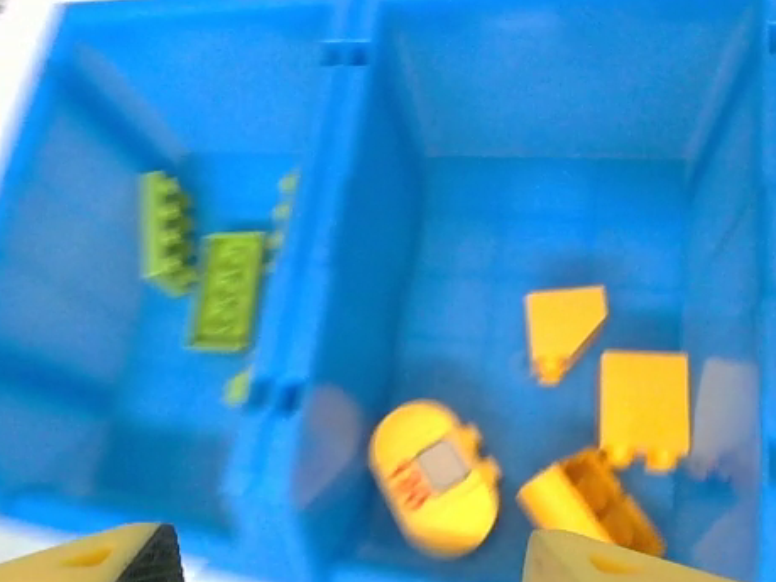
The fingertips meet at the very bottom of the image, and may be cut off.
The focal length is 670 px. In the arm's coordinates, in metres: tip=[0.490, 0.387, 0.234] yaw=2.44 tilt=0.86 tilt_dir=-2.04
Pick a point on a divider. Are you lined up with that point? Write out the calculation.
Divider: at (327, 251)
Going straight down, the gripper lands at: (471, 566)
Gap right in the picture ≈ -0.035 m
Gap up in the picture ≈ 0.104 m
Picture right, in the arm's axes = (cos(yaw), sin(yaw)) = (cos(2.44), sin(2.44)) = (-0.764, 0.645)
Picture up, in the arm's axes = (-sin(yaw), cos(yaw)) = (-0.645, -0.764)
Move = gap right · picture right + gap up · picture up = -0.035 · (-0.764, 0.645) + 0.104 · (-0.645, -0.764) = (-0.040, -0.102) m
Target = tip + move = (0.490, 0.387) + (-0.040, -0.102) = (0.450, 0.285) m
Length of the move = √((-0.040)² + (-0.102)²) = 0.110 m
Lined up (within 0.02 m)? 0.110 ≥ 0.02, so no
